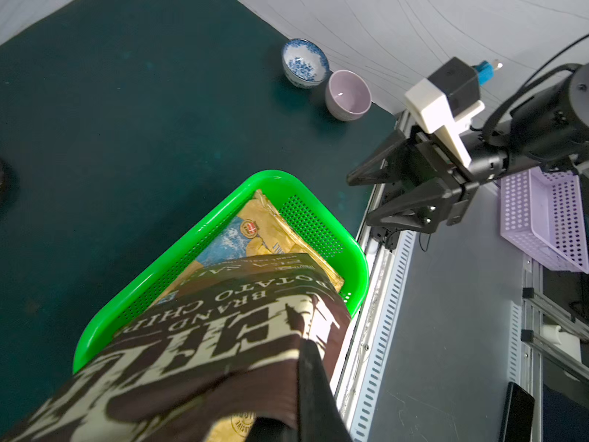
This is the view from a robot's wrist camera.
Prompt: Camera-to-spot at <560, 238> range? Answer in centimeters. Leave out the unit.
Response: 74

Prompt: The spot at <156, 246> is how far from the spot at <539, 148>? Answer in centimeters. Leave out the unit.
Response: 50

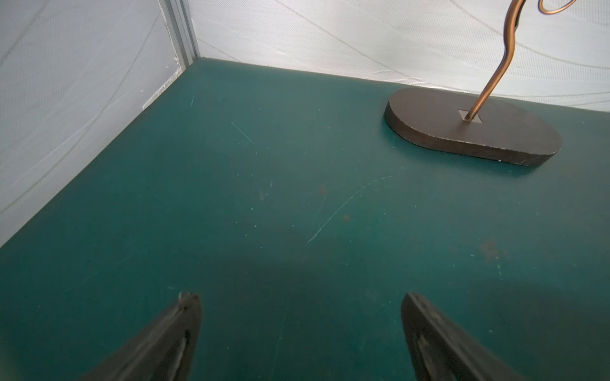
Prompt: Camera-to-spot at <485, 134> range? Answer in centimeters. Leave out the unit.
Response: 26

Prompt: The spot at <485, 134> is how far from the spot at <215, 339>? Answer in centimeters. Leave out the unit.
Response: 34

